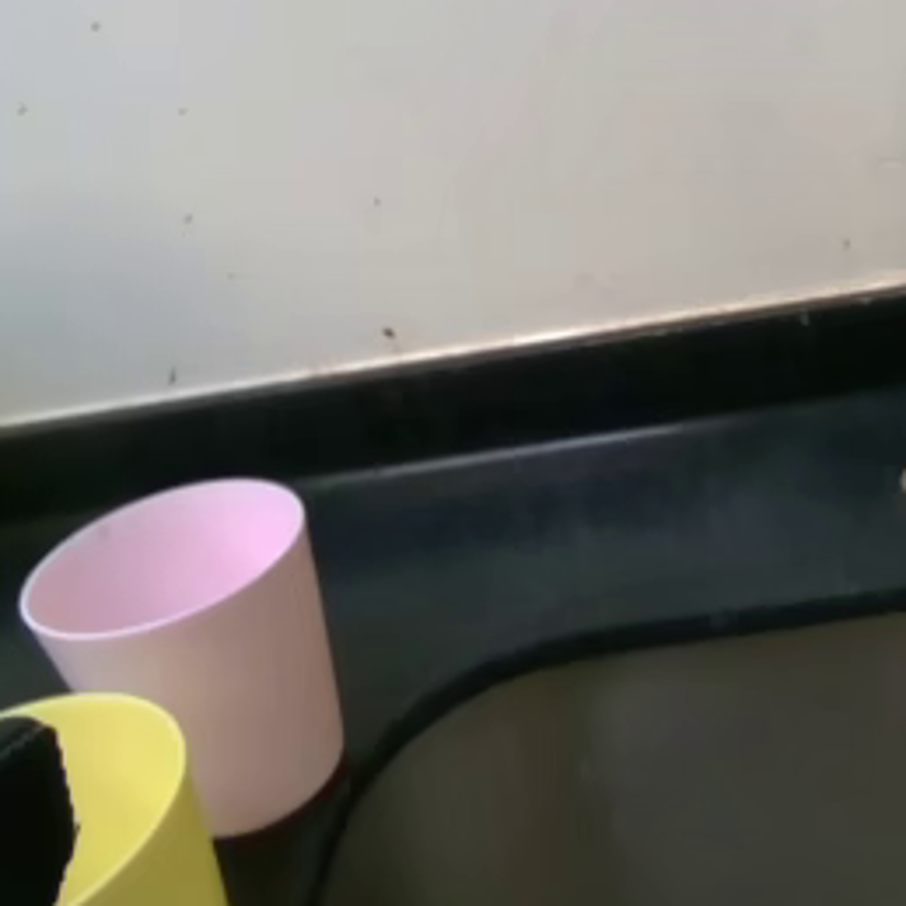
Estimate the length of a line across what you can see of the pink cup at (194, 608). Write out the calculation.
Actual span: about 10.1 cm
Opposite edges: (125, 507), (317, 787)
Apparent span = sqrt((317 - 125)^2 + (787 - 507)^2) = 340 px
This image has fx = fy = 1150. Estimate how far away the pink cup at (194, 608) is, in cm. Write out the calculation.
Distance = focal length * actual span / apparent span = 1150 * 10.1 / 340 = 34.2 cm
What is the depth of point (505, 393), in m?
0.500
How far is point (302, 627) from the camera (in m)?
0.326
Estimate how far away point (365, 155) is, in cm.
47.1
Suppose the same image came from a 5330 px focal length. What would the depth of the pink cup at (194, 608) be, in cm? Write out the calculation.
Distance = focal length * actual span / apparent span = 5330 * 10.1 / 340 = 158.3 cm
